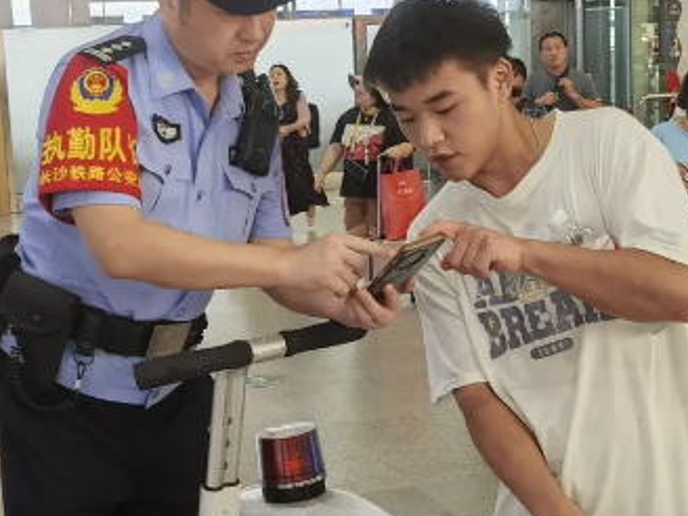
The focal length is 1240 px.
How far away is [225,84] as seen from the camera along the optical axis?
2.00 meters

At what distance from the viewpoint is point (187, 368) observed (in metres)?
1.49

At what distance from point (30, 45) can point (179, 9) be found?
13.8 meters

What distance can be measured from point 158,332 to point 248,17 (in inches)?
19.8

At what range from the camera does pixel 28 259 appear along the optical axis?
6.54 feet

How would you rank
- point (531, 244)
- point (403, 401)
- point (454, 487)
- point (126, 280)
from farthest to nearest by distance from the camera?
1. point (403, 401)
2. point (454, 487)
3. point (126, 280)
4. point (531, 244)

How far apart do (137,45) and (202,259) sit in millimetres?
404

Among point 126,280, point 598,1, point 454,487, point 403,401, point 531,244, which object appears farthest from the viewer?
point 598,1

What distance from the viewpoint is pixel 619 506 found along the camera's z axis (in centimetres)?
171

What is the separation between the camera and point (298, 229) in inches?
462

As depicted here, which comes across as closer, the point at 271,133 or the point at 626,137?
the point at 626,137

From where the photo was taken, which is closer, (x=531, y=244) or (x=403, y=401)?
(x=531, y=244)

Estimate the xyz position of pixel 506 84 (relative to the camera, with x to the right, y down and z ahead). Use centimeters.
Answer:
(22, -24, 171)

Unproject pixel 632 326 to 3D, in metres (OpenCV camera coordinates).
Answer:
(0.39, 0.09, 1.69)

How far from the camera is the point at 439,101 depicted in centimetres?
164

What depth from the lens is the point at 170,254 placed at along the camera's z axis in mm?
1678

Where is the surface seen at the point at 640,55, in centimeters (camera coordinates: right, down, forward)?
(300, -205, 1254)

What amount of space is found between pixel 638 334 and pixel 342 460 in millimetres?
3255

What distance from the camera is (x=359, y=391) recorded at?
5.90 m

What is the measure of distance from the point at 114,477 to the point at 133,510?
102 millimetres

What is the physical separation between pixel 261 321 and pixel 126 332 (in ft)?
18.5

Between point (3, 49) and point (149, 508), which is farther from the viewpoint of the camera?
point (3, 49)

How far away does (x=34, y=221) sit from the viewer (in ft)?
6.44
